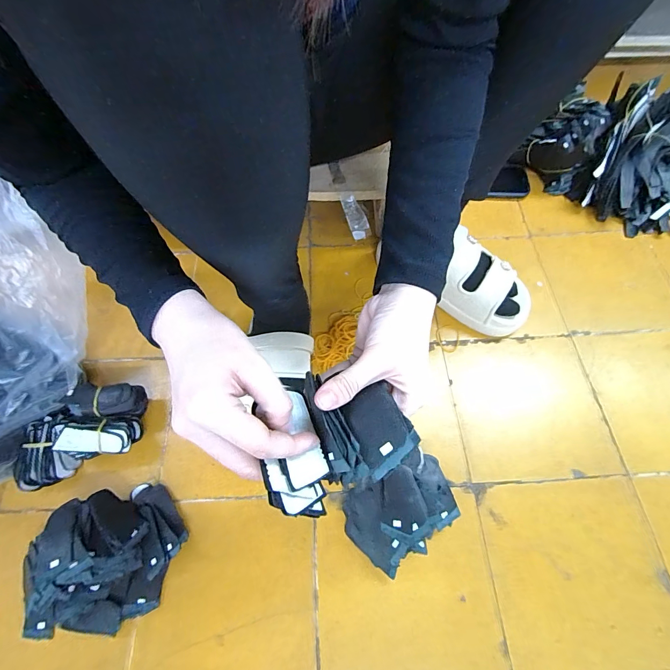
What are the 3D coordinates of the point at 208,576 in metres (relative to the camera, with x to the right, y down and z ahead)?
(-0.146, 0.278, 0.405)

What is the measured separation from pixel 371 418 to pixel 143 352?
44.1 cm

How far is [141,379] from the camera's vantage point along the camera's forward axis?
51.5cm

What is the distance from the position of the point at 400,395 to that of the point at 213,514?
12.83 inches

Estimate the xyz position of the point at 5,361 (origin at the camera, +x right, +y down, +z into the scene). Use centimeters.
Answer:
(-40.5, 3.3, 43.1)

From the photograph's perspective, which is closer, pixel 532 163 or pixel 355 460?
pixel 355 460

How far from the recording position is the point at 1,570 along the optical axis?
1.346 feet

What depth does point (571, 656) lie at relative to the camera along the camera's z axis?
36.3 centimetres

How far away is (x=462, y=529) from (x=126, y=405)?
0.444 meters

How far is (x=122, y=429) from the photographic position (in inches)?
17.18

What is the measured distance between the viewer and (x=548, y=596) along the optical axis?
390 millimetres

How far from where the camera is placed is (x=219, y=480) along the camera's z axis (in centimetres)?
46.2

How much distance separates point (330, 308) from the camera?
1.874 feet

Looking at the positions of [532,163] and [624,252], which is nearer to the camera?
[624,252]

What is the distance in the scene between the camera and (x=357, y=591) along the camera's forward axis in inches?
15.75

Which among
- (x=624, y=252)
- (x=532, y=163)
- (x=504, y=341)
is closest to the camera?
(x=504, y=341)

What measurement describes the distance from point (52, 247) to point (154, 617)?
447 mm

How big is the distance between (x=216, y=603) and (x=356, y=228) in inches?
20.53

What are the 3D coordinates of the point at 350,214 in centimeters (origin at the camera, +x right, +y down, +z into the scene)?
(2.4, -18.8, 54.8)

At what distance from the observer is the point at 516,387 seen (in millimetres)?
504

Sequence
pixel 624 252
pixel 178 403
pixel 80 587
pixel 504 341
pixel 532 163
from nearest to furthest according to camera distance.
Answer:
pixel 178 403 < pixel 80 587 < pixel 504 341 < pixel 624 252 < pixel 532 163

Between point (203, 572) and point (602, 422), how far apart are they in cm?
54.3
